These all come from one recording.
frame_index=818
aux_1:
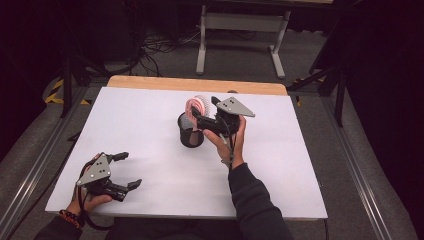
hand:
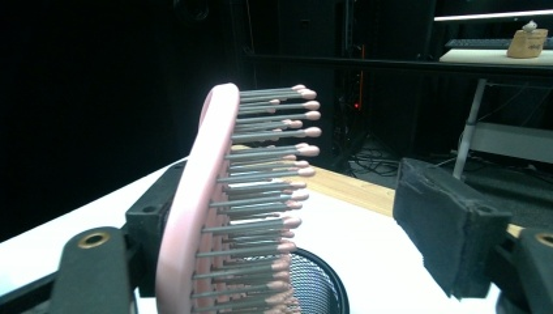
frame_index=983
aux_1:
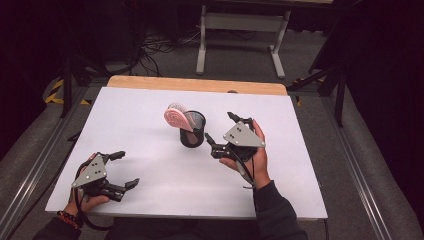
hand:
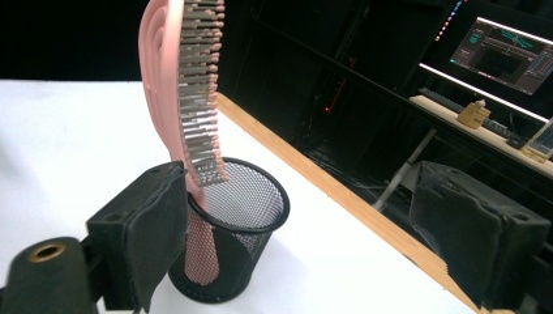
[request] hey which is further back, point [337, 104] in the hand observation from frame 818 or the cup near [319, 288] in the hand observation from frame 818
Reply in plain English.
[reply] Comparing how far point [337, 104] in the hand observation from frame 818 and the cup near [319, 288] in the hand observation from frame 818 are from the camera, the farther is point [337, 104] in the hand observation from frame 818.
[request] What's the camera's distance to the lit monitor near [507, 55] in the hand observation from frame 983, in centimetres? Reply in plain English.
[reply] The lit monitor near [507, 55] in the hand observation from frame 983 appears at a camera distance of 124 cm.
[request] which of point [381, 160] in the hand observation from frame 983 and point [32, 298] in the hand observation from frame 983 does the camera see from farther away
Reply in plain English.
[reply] Of point [381, 160] in the hand observation from frame 983 and point [32, 298] in the hand observation from frame 983, the more distant from the viewpoint is point [381, 160] in the hand observation from frame 983.
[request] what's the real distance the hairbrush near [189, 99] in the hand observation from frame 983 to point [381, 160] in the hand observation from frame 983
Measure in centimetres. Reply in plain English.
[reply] The actual distance between the hairbrush near [189, 99] in the hand observation from frame 983 and point [381, 160] in the hand observation from frame 983 is close to 202 cm.
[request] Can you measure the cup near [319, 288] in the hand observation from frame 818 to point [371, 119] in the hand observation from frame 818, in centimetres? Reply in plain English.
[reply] Point [371, 119] in the hand observation from frame 818 lies at a distance from the cup near [319, 288] in the hand observation from frame 818 of about 194 cm.
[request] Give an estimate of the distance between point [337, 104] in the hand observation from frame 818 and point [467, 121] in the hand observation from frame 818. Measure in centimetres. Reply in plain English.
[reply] Straight-line distance, point [337, 104] in the hand observation from frame 818 to point [467, 121] in the hand observation from frame 818: 64 cm.
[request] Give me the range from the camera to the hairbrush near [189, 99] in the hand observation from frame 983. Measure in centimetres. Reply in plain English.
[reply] The estimated depth of the hairbrush near [189, 99] in the hand observation from frame 983 from the camera is 15 cm.
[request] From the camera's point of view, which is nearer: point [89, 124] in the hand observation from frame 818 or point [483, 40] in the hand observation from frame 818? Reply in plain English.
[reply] The nearer to the camera, of point [89, 124] in the hand observation from frame 818 and point [483, 40] in the hand observation from frame 818, is point [89, 124] in the hand observation from frame 818.
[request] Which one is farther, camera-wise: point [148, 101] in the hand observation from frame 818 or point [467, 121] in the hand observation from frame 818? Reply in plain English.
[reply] Looking at point [148, 101] in the hand observation from frame 818 and point [467, 121] in the hand observation from frame 818, the one further back is point [467, 121] in the hand observation from frame 818.
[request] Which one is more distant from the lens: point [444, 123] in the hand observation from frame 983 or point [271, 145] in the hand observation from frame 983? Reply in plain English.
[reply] Of the pair point [444, 123] in the hand observation from frame 983 and point [271, 145] in the hand observation from frame 983, the one farther out is point [444, 123] in the hand observation from frame 983.
